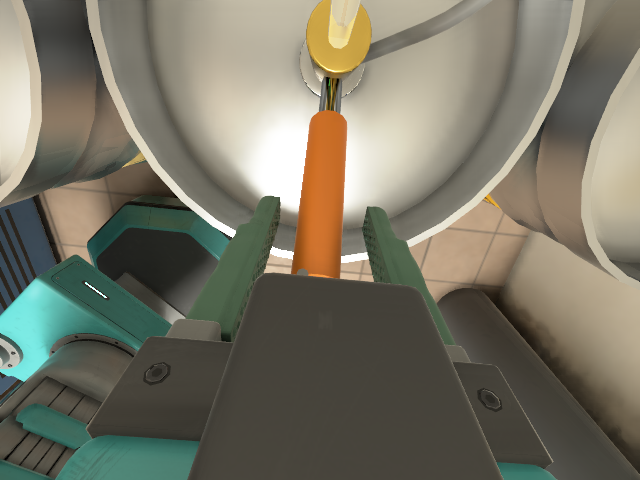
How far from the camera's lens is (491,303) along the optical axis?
0.910 meters

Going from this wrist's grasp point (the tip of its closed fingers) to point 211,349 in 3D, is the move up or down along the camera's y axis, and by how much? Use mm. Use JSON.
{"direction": "down", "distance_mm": 40}

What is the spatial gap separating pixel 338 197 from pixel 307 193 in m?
0.016

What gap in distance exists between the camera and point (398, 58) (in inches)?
10.44

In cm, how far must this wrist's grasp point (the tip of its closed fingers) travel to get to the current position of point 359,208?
18.9

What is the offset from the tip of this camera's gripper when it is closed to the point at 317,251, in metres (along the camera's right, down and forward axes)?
(-0.003, 0.021, -0.041)

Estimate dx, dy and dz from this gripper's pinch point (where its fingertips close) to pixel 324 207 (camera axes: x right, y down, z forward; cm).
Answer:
(0.1, 0.0, -3.2)

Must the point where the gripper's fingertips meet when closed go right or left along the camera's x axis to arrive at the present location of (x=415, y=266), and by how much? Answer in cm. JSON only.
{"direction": "right", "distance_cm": 3.8}

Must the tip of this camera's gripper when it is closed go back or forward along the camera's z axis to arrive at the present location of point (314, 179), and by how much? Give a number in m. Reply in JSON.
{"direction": "back", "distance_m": 0.024}

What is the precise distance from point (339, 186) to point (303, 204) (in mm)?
22

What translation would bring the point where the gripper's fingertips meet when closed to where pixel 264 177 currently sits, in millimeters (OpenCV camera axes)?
(-67, -58, 160)

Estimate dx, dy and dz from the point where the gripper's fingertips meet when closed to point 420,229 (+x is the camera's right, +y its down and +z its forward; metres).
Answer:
(0.110, 0.004, 0.138)

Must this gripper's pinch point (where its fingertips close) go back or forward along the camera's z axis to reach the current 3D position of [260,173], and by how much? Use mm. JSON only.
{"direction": "forward", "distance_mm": 157}

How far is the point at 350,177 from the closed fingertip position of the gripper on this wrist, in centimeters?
16.7

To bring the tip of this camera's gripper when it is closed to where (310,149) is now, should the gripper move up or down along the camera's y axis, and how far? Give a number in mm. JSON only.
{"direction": "up", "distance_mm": 35}

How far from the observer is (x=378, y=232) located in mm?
137

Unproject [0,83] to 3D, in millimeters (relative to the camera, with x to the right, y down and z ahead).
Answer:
(-326, -160, 283)

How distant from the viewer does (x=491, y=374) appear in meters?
0.062

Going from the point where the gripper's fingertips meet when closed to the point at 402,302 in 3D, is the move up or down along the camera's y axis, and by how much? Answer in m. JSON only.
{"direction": "down", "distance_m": 0.026}

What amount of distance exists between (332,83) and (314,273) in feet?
0.426
